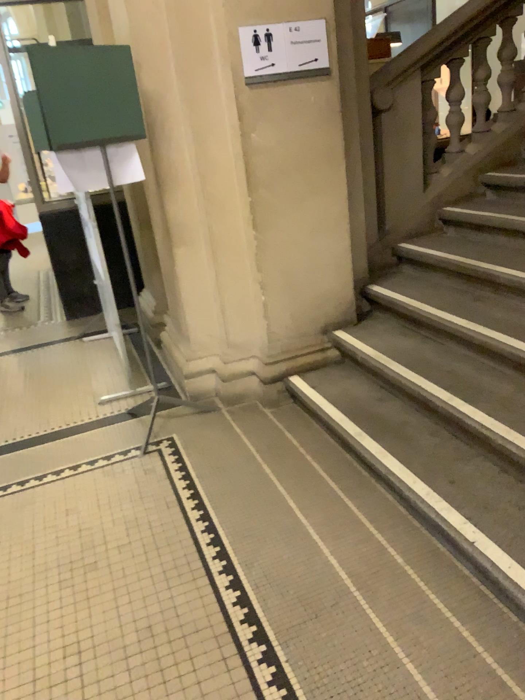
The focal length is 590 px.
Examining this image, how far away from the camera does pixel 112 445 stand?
9.66 ft

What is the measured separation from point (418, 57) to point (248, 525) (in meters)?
2.68

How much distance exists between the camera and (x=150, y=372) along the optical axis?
368 centimetres

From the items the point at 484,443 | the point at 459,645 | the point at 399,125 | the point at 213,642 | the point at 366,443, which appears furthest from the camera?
the point at 399,125

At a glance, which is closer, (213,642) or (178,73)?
(213,642)

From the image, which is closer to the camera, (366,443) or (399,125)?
(366,443)

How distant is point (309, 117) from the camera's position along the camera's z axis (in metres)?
2.81

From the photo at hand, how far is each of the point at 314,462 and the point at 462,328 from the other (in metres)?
0.88

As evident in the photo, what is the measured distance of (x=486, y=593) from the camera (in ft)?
5.87

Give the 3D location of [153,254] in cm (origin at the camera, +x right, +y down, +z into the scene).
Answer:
(-76, -65, 407)

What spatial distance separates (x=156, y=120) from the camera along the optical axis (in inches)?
117

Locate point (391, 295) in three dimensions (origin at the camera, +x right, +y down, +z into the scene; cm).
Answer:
(68, -28, 312)

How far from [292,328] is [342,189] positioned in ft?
2.50

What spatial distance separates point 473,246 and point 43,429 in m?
2.56

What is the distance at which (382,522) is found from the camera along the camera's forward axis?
2.17 metres

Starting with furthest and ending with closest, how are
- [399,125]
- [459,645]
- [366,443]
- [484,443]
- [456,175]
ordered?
[456,175], [399,125], [366,443], [484,443], [459,645]

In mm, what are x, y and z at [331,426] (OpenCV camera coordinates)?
(307, 359, 2680)

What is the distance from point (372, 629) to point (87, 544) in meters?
1.13

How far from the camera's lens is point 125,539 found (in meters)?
2.26

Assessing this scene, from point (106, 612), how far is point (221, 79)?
226 centimetres

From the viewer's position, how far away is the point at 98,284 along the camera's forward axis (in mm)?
3162

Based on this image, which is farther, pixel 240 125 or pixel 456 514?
pixel 240 125

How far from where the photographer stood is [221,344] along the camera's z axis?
10.7 ft
